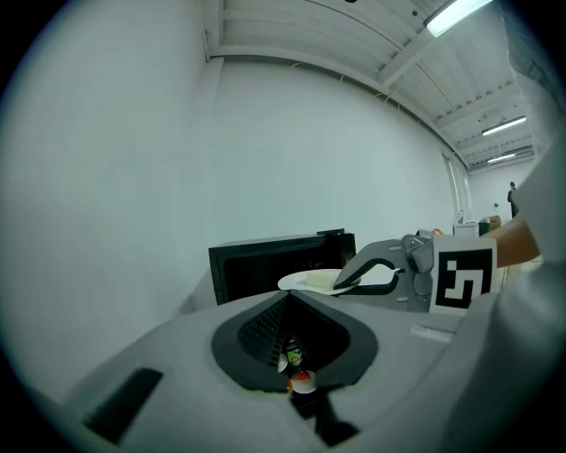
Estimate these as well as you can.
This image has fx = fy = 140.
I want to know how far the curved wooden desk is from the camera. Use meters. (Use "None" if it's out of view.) None
